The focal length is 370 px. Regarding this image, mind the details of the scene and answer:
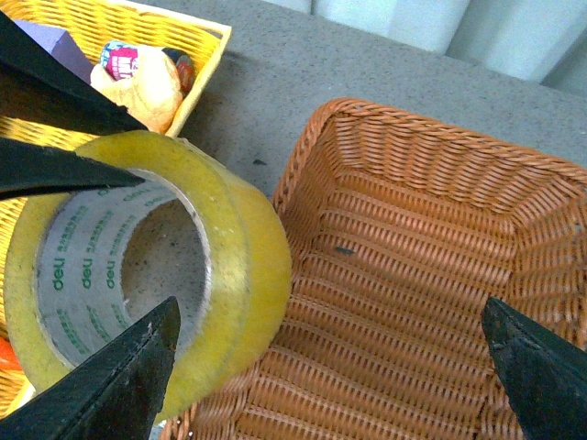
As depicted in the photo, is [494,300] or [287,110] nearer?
[494,300]

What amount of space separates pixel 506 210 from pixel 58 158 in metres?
0.341

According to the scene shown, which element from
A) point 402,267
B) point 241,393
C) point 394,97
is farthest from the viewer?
point 394,97

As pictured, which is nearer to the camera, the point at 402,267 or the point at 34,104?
the point at 34,104

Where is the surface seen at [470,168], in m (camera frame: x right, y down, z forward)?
(0.151, -0.048, 0.311)

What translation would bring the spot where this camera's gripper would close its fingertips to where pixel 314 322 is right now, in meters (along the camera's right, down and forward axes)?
(0.008, 0.057, 0.196)

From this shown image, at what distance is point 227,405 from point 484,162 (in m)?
0.279

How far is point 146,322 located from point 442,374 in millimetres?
264

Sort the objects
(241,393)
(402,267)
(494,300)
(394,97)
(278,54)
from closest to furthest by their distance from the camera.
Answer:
(494,300) → (241,393) → (402,267) → (394,97) → (278,54)

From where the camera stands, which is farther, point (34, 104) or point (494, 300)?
point (34, 104)

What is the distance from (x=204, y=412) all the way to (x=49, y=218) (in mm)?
163

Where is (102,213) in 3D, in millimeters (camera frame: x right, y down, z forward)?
(-88, -5, 166)

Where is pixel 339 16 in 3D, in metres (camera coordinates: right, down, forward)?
(0.055, -0.252, 0.438)

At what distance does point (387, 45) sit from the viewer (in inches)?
16.75

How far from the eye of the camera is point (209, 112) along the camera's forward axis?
39.1 centimetres

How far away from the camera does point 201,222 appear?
127 mm

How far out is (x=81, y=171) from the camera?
122mm

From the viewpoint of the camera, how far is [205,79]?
0.326 m

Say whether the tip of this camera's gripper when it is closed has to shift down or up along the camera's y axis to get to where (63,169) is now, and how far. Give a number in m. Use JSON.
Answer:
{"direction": "up", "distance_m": 0.040}

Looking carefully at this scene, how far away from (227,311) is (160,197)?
0.082 meters

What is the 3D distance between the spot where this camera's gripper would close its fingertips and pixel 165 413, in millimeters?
71

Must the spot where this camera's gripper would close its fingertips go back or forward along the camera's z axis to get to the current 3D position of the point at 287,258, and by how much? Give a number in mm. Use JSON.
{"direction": "forward", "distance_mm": 57}

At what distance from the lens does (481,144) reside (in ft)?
0.957

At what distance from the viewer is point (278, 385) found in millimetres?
279

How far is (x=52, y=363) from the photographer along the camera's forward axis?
0.451 feet

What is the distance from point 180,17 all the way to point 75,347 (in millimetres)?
328

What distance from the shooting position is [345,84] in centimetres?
40.2
